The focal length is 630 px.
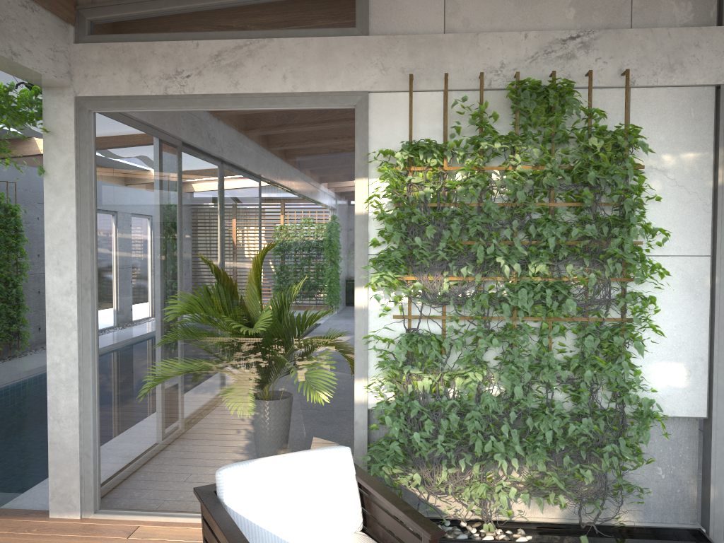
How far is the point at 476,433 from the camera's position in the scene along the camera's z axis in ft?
12.3

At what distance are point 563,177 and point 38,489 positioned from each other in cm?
417

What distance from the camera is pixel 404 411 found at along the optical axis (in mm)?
3672

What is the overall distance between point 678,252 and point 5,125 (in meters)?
4.01

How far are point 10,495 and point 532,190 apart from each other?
13.9 ft

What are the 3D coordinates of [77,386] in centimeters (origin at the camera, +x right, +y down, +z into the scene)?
(-179, 72, 394)

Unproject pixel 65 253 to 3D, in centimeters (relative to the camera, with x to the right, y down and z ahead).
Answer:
(-185, -11, 391)

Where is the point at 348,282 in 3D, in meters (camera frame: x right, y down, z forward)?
(-0.08, 0.07, 3.82)

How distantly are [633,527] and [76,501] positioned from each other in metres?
3.41

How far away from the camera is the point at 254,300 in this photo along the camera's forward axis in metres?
3.87

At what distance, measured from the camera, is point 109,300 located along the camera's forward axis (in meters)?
3.96

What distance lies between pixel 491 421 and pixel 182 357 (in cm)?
192

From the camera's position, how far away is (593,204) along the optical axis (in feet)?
11.3

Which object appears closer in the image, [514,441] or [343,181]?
[514,441]

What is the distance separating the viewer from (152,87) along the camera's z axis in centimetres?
382

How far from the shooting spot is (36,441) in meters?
5.83

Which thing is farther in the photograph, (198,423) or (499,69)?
(198,423)

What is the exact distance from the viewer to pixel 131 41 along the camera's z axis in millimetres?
3844

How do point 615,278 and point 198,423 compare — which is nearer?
point 615,278

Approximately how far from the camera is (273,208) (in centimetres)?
384

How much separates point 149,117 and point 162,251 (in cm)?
84
